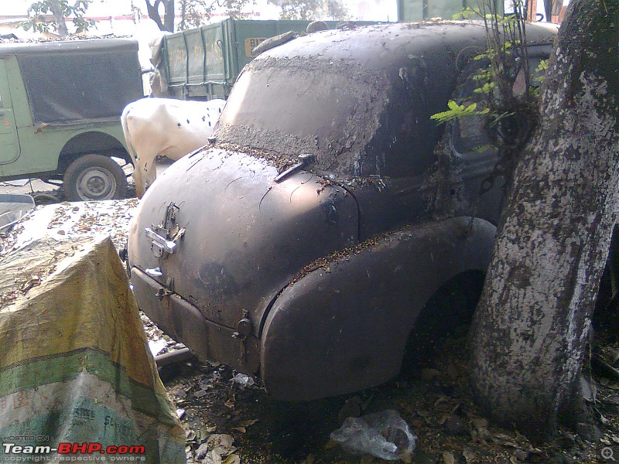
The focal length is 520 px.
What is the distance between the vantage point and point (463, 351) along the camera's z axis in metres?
3.32

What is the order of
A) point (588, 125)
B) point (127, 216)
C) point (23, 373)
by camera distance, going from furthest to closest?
point (127, 216) > point (588, 125) > point (23, 373)

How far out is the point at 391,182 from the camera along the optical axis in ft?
9.67

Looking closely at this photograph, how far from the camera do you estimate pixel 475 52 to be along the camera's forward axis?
3234 millimetres

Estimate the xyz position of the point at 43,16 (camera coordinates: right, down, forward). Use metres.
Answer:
(-9.36, -7.59, 18.41)

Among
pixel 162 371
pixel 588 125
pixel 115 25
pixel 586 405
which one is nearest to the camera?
pixel 588 125

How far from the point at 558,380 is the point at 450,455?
2.31ft

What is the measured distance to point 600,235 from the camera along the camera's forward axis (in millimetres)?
2662

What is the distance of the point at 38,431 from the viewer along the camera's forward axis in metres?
1.77

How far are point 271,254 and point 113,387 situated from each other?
0.99m

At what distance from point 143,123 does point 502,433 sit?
6554 mm

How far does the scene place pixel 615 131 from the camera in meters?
2.54

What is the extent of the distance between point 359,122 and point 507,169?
870 mm

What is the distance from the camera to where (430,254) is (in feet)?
9.37

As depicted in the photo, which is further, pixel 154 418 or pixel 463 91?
pixel 463 91

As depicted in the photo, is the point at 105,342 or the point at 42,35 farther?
the point at 42,35

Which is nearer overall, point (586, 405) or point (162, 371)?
point (586, 405)

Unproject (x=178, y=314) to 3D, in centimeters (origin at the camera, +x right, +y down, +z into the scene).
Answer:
(-76, 48, 303)

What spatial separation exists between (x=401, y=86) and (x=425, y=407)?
6.20ft

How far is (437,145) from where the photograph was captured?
3.11 meters

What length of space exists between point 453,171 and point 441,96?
17.8 inches

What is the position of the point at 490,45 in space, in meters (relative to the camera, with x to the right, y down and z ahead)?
(1.00, -1.03, 2.87)

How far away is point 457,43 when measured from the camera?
3260mm
